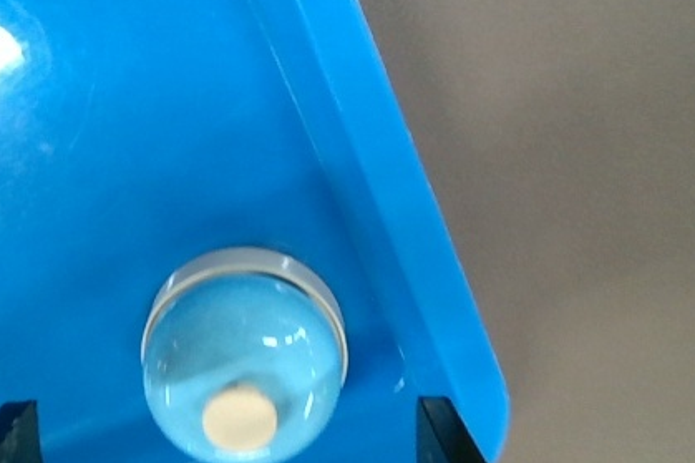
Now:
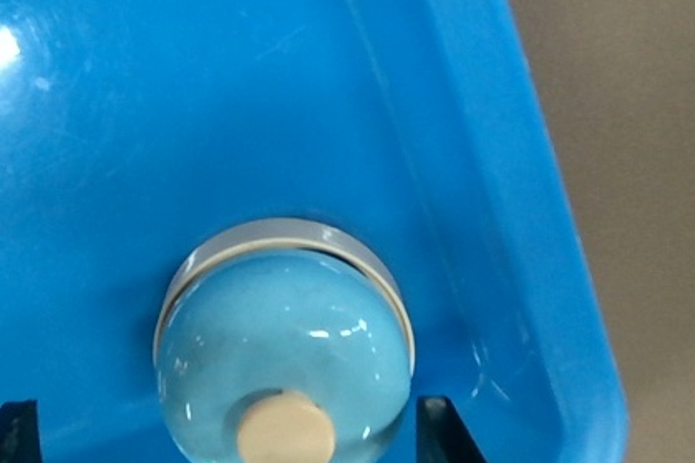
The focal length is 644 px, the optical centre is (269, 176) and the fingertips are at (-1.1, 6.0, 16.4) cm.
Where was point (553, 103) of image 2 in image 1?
[429, 142]
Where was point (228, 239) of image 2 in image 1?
[198, 265]
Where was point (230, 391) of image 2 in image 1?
[199, 385]
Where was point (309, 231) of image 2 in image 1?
[260, 258]
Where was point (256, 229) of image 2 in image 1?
[219, 257]
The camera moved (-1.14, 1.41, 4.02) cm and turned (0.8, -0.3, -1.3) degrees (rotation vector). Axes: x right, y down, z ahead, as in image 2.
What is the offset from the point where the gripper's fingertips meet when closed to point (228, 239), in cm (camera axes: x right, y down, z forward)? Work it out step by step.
Same point in image 1: (198, 265)
Lens distortion: small
Corrected for the turn = (198, 265) rotated by (-0.8, 0.3, 1.3) degrees = (199, 273)
Parallax in y = 273 - 239 = 34 px
Pixels from centre = 273 - 176 = 97 px
Depth = (focal length * move down - pixels from centre * move ahead) / parallax = (644 * 1.41 - 97 * 4.02) / 34 = (908.04 - 389.94) / 34 = 518.1 / 34 = 15.2 cm
Right of the camera = (x - centre x) * depth / focal length = (228 - 269) * 15.2 / 644 = -1.0 cm
Down from the camera = (y - centre y) * depth / focal length = (239 - 176) * 15.2 / 644 = 1.5 cm
From the fingertips = (right, down, depth) - fingertips = (-1.0, 1.5, 15.2) - (-1.1, 6.0, 16.4) = (0.1, -4.5, -1.2) cm
If I closed now, would that point be between the fingertips? no
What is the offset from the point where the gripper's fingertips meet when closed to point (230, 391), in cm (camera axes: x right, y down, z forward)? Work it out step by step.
Same point in image 1: (199, 385)
Lens distortion: small
Corrected for the turn = (199, 385) rotated by (-0.8, 0.3, 1.3) degrees = (197, 393)
Parallax in x = 197 - 230 = -33 px
Pixels from centre = 197 - 269 = -72 px
Depth = (focal length * move right - pixels from centre * move ahead) / parallax = (644 * (-1.14) - (-72) * 4.02) / (-33) = (-734.16 - (-289.44)) / (-33) = -444.72 / (-33) = 13.5 cm
Right of the camera = (x - centre x) * depth / focal length = (230 - 269) * 13.5 / 644 = -0.8 cm
Down from the camera = (y - centre y) * depth / focal length = (391 - 176) * 13.5 / 644 = 4.5 cm
From the fingertips = (right, down, depth) - fingertips = (-0.8, 4.5, 13.5) - (-1.1, 6.0, 16.4) = (0.3, -1.5, -2.9) cm
If I closed now, would that point be between the fingertips? maybe
